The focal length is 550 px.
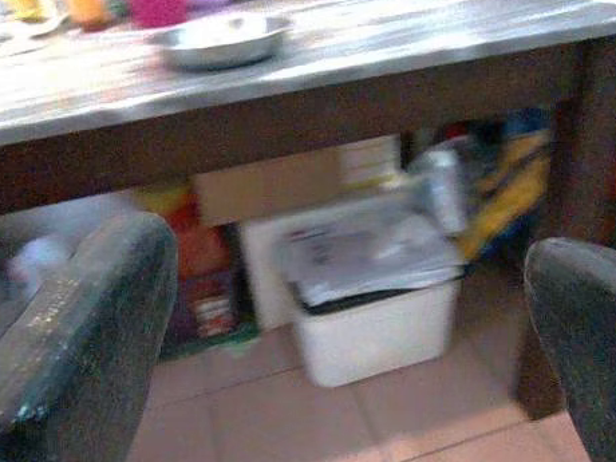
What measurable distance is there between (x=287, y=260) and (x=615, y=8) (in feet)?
2.13

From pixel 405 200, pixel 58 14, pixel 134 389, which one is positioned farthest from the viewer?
pixel 405 200

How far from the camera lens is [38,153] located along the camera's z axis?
0.49 meters

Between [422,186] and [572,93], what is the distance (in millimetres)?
512

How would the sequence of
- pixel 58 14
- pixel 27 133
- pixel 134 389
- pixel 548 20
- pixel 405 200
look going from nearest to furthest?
pixel 134 389 → pixel 27 133 → pixel 548 20 → pixel 58 14 → pixel 405 200

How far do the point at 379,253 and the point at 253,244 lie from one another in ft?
0.88

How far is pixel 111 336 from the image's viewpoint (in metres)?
0.07

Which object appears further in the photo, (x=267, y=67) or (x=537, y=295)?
(x=267, y=67)

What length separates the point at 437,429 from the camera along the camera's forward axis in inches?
38.52

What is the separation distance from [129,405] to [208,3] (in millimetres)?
930

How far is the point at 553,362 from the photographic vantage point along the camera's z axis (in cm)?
9.2

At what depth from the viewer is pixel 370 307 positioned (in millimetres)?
980

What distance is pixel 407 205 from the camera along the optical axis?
3.756 feet

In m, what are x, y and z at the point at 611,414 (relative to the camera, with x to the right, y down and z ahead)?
(0.042, 0.026, 0.075)

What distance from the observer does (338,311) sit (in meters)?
0.97

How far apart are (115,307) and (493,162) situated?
1.07 meters

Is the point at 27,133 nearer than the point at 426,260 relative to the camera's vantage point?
Yes

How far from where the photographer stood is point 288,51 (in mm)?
591

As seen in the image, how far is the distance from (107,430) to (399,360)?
3.520ft

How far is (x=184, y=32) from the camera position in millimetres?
620

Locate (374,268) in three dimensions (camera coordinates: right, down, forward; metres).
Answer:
(0.117, 0.066, 0.971)

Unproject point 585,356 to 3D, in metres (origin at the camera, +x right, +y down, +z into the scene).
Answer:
(0.042, 0.019, 0.081)

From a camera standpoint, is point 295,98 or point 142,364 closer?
point 142,364
